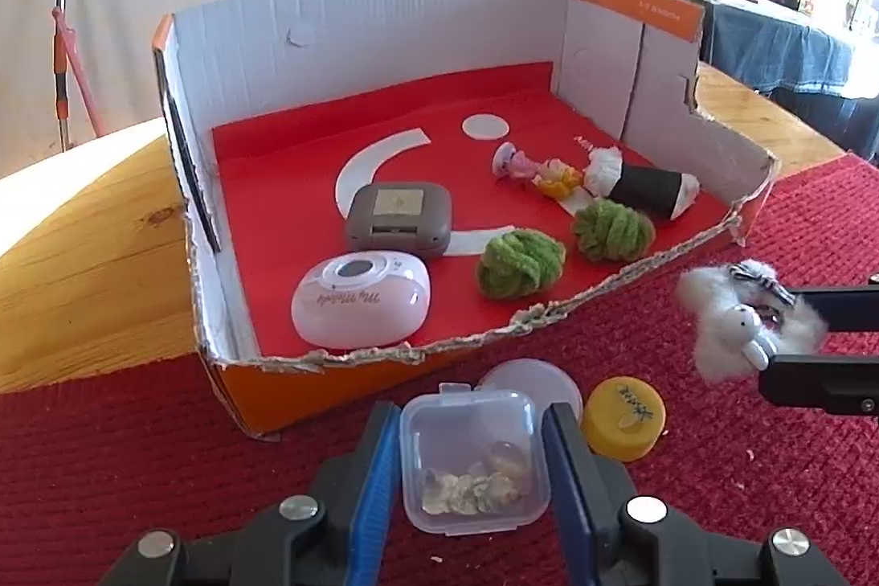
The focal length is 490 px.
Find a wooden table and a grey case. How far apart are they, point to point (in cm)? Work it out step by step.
Wooden table: pixel (54, 250), depth: about 22.2 cm
Grey case: pixel (397, 218), depth: about 20.9 cm
Offset across the image: about 22.6 cm
Depth offset = 22.2 - 20.9 = 1.3 cm
Straight-line distance = sqrt(offset across the image^2 + depth offset^2) = sqrt(22.6^2 + 1.3^2) = 22.6 cm
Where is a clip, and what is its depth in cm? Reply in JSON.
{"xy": [745, 317], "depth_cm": 14.3}
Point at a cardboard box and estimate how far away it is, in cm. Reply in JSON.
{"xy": [391, 17], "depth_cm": 27.0}
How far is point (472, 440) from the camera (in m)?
0.11
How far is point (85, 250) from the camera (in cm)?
22.4
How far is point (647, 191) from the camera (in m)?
0.23
